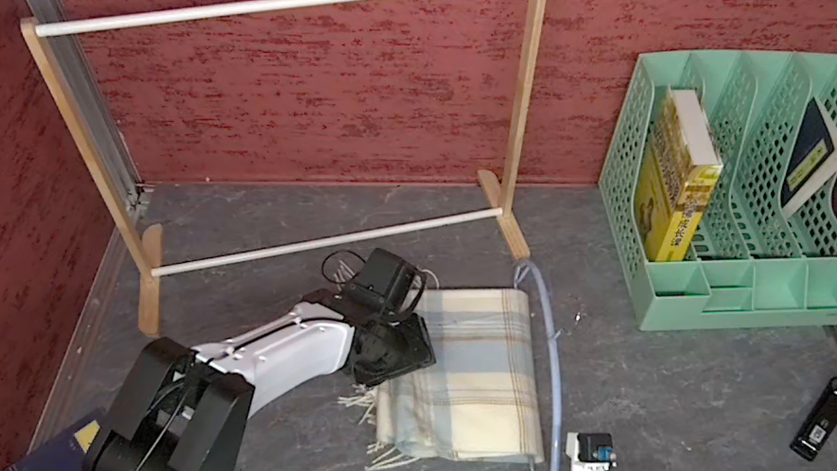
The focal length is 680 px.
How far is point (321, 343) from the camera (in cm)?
63.7
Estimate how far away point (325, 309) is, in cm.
68.8
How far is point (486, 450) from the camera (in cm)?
89.1
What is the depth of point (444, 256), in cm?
114.7
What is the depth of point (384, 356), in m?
0.811
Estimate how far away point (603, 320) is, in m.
1.065
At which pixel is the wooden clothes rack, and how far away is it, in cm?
(154, 272), 108.2 cm
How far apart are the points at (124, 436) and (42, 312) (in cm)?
60.4
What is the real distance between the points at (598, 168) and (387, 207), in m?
0.384
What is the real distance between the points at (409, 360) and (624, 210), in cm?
47.7
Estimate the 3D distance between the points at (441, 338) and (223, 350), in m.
0.471
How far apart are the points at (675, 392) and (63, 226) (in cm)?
95.6
